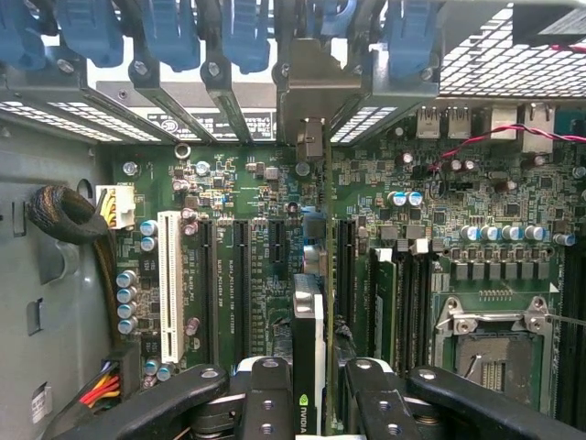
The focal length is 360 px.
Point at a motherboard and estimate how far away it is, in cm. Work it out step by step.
Position in the image: (449, 249)
Edge pixels: (117, 243), (562, 272)
Apparent size = sqrt((562 - 117)^2 + (272 - 243)^2) = 446 px
Physical size: about 27.3 cm
Depth = focal length * physical size / apparent size = 360 * 27.3 / 446 = 22.0 cm
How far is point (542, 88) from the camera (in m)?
0.17
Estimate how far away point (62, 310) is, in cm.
17.2
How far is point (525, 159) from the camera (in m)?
0.22
